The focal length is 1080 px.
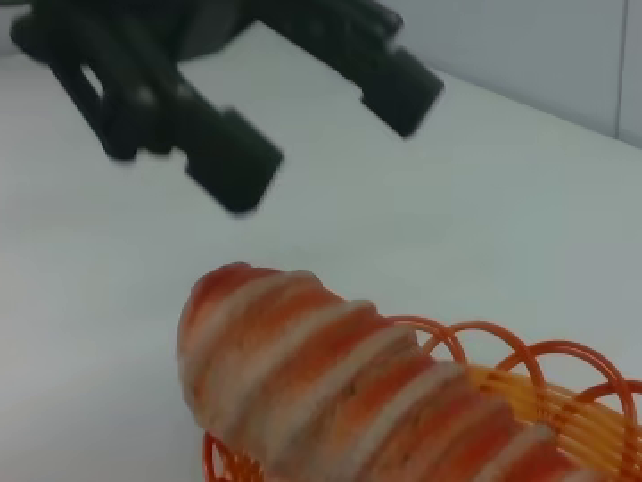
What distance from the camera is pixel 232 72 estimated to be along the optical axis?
0.804 metres

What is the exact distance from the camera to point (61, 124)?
712mm

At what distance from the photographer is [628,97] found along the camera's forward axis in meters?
0.612

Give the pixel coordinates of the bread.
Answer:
(391, 456)

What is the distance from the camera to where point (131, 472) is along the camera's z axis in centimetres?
36.8

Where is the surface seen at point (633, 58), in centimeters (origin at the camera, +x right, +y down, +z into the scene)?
(17.4, -10.2, 59.8)

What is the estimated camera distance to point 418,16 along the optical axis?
0.780 meters

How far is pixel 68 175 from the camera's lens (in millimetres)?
626

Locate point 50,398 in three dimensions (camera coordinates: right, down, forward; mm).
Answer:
(-101, 59, 412)

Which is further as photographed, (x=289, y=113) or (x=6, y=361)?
(x=289, y=113)

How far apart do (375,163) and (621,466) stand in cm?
34.3

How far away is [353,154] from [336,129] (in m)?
0.047

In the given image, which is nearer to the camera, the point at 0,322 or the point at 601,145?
the point at 0,322

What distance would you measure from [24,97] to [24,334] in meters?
0.354

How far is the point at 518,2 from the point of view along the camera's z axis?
67.3cm

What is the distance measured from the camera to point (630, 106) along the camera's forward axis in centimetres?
61.2

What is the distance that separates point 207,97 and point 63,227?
220mm

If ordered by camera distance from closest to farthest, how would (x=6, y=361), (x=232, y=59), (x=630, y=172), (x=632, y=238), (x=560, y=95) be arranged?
1. (x=6, y=361)
2. (x=632, y=238)
3. (x=630, y=172)
4. (x=560, y=95)
5. (x=232, y=59)
